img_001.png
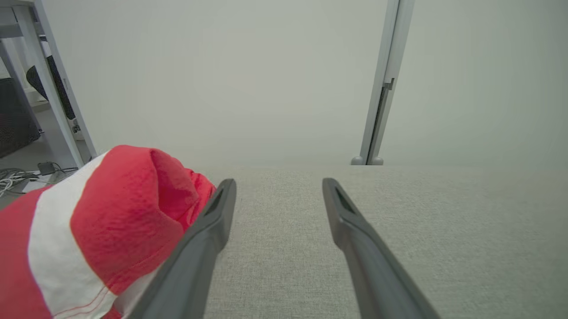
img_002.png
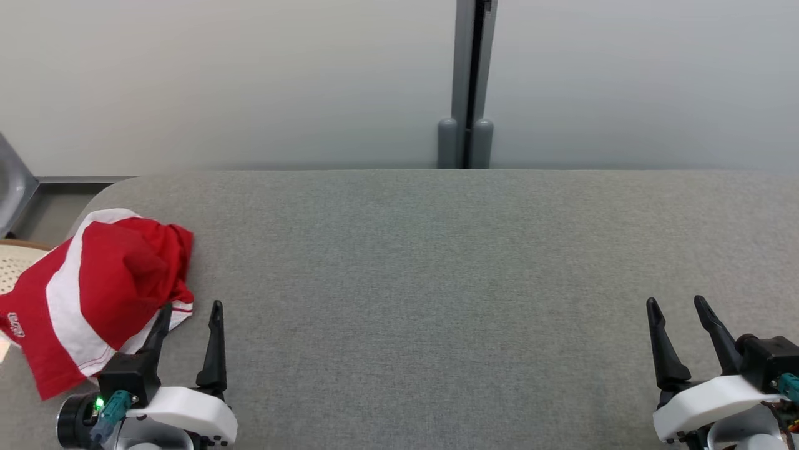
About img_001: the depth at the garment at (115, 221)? 14.5 cm.
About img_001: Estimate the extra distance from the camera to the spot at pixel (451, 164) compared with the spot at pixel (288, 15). 18.3 cm.
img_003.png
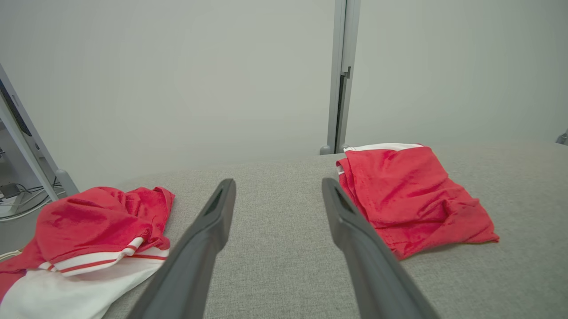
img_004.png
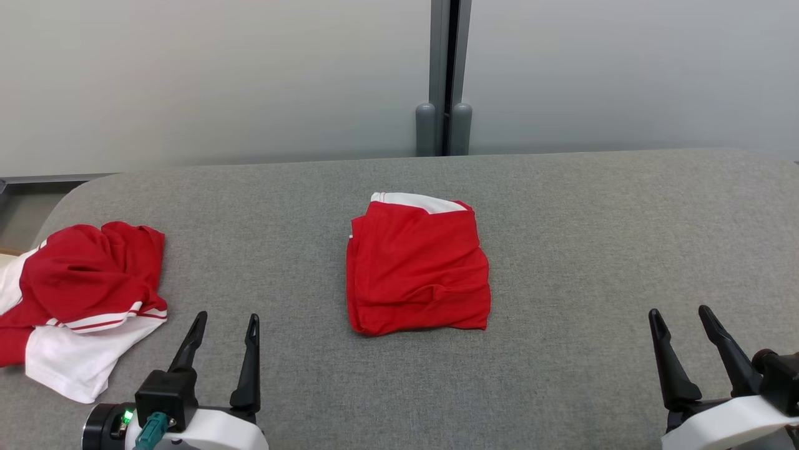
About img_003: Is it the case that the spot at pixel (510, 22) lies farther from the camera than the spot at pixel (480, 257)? Yes.
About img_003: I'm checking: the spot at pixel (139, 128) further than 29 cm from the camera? Yes.
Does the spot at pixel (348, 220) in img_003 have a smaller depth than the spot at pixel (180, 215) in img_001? Yes.
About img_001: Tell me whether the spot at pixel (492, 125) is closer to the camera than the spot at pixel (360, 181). No.
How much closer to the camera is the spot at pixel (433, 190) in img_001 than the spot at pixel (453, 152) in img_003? 9.4 cm.
